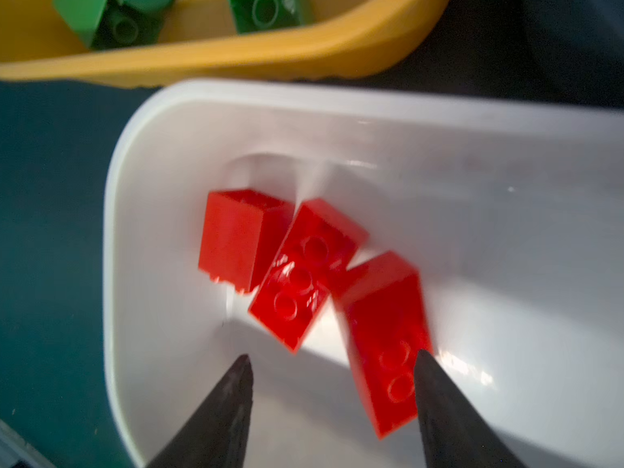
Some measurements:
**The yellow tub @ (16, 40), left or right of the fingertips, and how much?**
0.159 m left

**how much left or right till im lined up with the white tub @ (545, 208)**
0.089 m right

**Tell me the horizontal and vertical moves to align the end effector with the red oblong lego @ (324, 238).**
0.000 m left; 0.023 m up

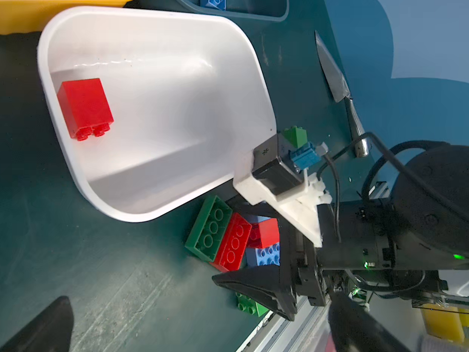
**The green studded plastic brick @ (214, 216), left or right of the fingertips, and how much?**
0.019 m right

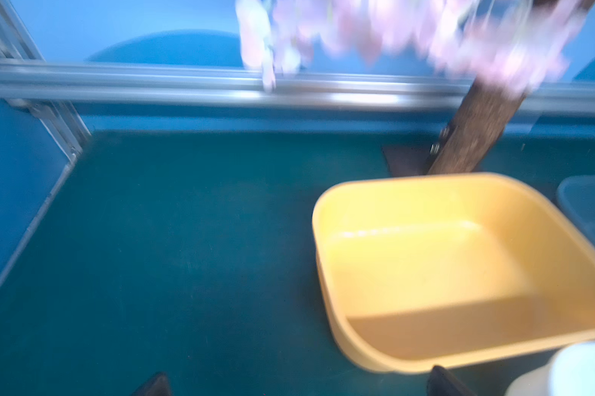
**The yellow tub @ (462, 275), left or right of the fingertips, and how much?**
0.179 m right

